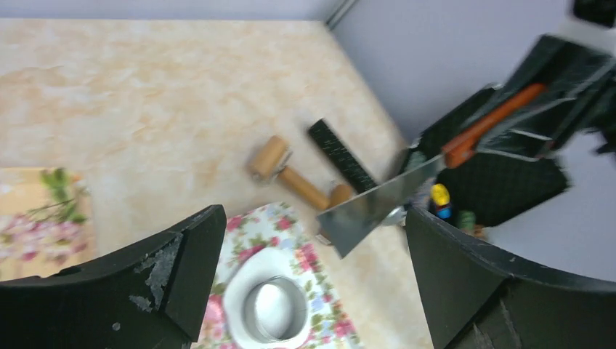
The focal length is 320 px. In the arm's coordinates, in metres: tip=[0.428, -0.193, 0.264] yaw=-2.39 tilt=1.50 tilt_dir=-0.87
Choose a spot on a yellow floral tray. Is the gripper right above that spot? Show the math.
Yellow floral tray: at (46, 207)
Spot straight below the gripper: (173, 310)
Offset right in the picture: about -0.135 m
Offset up in the picture: about 0.071 m
Picture right, in the arm's axes = (cos(yaw), sin(yaw)) = (cos(-2.39), sin(-2.39)) = (-0.731, -0.683)
Picture up, in the arm's axes = (-sin(yaw), cos(yaw)) = (0.683, -0.731)
Move = offset right * picture right + offset up * picture up = -0.135 * (-0.731, -0.683) + 0.071 * (0.683, -0.731) = (0.147, 0.040) m
Target = tip + move = (0.428, -0.193) + (0.147, 0.040) = (0.575, -0.153) m
Length of the move = sqrt(0.147^2 + 0.040^2) = 0.152 m
Lined up (within 0.02 m)? 0.152 >= 0.02, so no
